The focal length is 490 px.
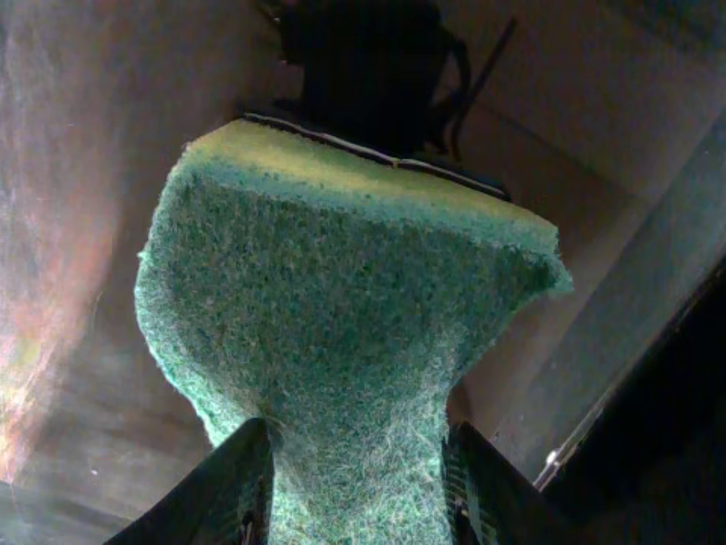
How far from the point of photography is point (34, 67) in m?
0.091

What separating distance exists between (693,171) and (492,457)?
0.075m

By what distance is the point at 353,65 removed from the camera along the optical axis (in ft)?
0.305

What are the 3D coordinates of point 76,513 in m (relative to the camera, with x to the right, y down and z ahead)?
(-0.082, 0.069, 0.138)

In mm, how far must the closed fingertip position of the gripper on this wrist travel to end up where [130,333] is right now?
59

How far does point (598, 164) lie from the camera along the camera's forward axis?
10.1cm

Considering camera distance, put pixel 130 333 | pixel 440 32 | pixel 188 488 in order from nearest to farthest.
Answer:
1. pixel 188 488
2. pixel 440 32
3. pixel 130 333

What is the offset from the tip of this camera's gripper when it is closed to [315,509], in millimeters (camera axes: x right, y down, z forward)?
(-8, 15, 6)

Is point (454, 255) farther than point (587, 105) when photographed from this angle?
No

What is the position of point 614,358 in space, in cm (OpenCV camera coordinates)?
(6.2, 2.1, 12.0)

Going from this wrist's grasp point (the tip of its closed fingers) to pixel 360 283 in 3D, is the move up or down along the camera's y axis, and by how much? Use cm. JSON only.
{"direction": "up", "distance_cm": 3.2}

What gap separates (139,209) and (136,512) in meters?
0.090

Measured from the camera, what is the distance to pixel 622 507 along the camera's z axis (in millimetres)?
114

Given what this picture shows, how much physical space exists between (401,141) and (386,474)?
66mm

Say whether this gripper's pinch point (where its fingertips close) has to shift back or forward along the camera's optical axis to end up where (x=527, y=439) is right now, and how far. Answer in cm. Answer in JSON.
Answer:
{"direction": "forward", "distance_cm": 3.5}

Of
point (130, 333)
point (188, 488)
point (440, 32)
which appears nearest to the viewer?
point (188, 488)

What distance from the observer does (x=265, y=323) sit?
84 millimetres

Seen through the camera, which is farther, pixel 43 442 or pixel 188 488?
pixel 43 442

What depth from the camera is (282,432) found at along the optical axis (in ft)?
0.303

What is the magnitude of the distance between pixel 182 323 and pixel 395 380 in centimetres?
3.9

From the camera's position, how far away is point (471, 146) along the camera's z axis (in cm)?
9.9

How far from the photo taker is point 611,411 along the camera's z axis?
124 mm

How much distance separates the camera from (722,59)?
0.094 m

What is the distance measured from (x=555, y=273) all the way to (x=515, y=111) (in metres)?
0.037

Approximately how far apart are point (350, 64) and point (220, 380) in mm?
64

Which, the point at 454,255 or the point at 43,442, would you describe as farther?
the point at 43,442

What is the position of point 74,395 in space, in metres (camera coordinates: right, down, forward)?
(-0.072, 0.031, 0.121)
